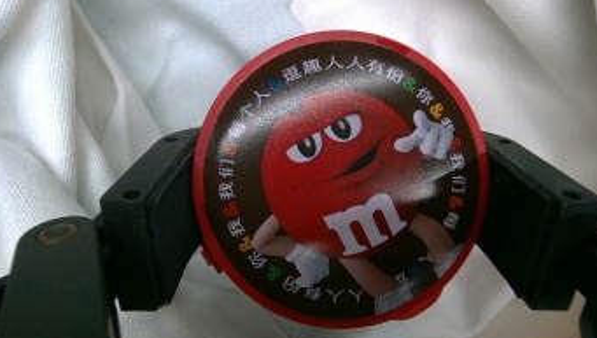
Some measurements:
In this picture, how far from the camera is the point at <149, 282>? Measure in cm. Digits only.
7.4

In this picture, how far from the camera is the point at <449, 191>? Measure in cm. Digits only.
8.4

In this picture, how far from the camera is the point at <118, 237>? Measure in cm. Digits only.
7.2

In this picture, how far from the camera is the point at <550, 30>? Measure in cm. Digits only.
12.8

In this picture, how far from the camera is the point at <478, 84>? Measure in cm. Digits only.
14.9

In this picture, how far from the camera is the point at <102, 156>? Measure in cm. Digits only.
12.3

